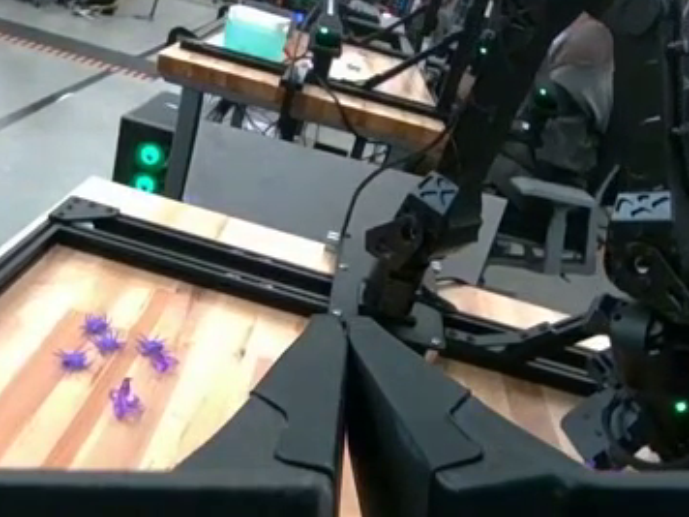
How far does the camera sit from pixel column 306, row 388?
~8 centimetres.

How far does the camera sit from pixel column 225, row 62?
~166 centimetres.

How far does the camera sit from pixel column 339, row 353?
~9 centimetres.

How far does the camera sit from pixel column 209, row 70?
~158 centimetres.

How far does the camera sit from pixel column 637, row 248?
~49 centimetres.

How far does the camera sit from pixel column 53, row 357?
~50 centimetres.

